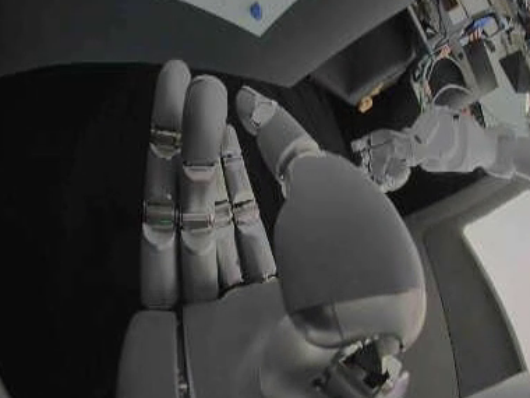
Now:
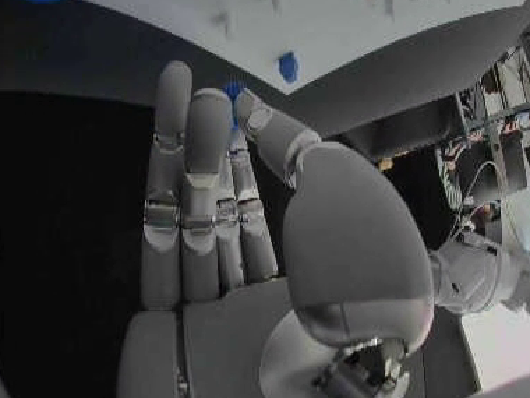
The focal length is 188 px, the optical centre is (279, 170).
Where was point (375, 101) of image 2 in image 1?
[329, 31]
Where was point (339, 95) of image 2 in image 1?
[298, 31]
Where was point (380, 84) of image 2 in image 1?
[326, 14]
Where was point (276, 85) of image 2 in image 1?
[251, 29]
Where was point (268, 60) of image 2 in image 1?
[243, 10]
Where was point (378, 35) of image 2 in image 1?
out of view
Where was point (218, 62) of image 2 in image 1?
[213, 19]
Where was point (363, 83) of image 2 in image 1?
[312, 16]
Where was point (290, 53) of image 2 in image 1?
[256, 2]
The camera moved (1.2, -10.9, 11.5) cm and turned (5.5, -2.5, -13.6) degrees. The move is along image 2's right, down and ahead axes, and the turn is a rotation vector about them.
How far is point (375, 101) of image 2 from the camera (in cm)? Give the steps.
Match in image 1: (329, 31)
Lens distortion: too large to triangulate
Depth by eye ≈ 40.7 cm
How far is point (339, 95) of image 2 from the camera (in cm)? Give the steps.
Match in image 1: (298, 31)
Lens distortion: too large to triangulate
Depth by eye ≈ 34.4 cm
